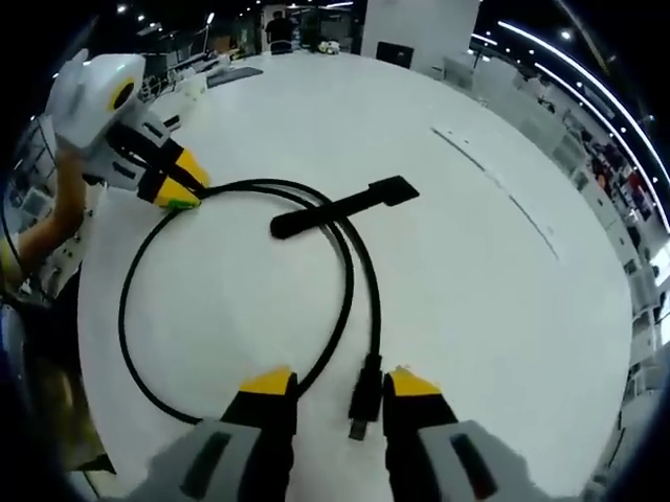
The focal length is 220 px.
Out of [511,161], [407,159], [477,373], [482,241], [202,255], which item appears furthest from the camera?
[511,161]

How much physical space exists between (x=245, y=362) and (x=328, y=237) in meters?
0.108

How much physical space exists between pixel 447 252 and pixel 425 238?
0.89 inches

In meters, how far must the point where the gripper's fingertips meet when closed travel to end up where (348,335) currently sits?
0.014

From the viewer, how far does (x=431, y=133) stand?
287mm

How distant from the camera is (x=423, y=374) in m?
0.123

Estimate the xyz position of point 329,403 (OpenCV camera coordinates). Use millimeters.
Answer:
(-5, 82, 113)

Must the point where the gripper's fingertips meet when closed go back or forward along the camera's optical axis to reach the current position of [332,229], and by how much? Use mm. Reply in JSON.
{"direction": "forward", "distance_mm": 41}

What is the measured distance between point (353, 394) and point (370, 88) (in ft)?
1.903

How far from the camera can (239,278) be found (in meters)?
0.147

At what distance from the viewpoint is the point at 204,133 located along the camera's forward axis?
0.257 metres

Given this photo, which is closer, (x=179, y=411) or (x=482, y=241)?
(x=179, y=411)

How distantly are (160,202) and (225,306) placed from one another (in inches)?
4.62

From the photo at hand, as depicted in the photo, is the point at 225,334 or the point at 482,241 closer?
the point at 225,334

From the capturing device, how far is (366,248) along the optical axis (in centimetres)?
16.7

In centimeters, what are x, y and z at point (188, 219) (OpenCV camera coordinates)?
(-14.0, -4.4, 17.1)

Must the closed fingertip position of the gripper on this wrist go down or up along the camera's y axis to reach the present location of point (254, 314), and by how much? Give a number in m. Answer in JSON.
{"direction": "up", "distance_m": 0.023}

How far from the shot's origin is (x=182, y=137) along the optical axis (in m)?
0.255

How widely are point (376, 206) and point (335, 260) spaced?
6.8cm

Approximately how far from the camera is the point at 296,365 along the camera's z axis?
12.2cm

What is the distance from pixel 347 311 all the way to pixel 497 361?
0.421ft

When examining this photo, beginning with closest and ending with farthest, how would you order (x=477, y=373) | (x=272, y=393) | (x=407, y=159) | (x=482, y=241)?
(x=272, y=393) → (x=477, y=373) → (x=482, y=241) → (x=407, y=159)

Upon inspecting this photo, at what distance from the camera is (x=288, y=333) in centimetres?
13.2

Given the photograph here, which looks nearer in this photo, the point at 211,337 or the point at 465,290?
the point at 211,337

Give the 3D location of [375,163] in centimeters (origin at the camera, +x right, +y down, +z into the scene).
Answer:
(4.2, -11.3, 22.3)

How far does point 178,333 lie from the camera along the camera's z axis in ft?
0.400

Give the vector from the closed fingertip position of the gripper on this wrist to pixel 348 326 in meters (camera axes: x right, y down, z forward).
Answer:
(-0.005, -0.016, 0.009)
